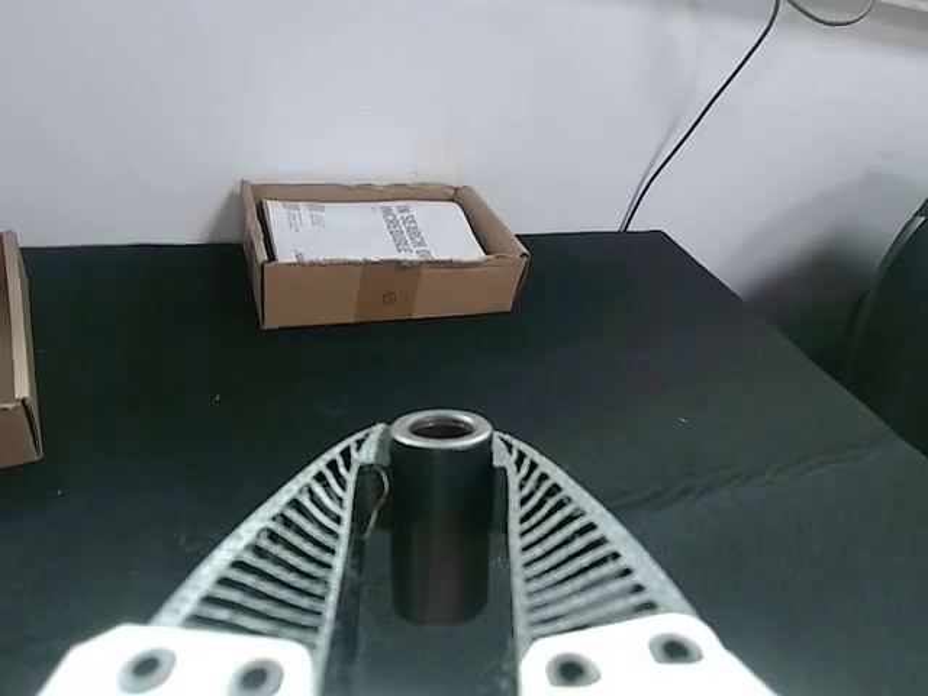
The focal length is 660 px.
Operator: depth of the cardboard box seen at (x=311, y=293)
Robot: 0.424 meters
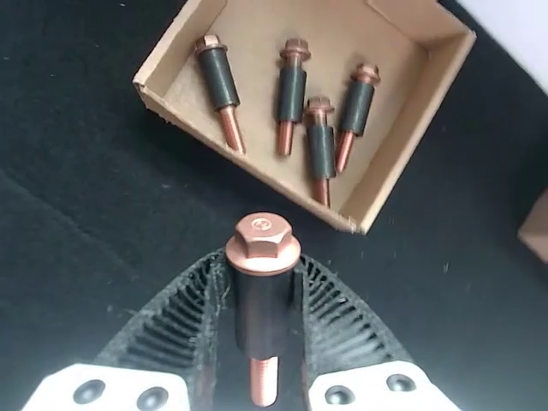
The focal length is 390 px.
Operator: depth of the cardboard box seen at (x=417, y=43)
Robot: 0.294 meters
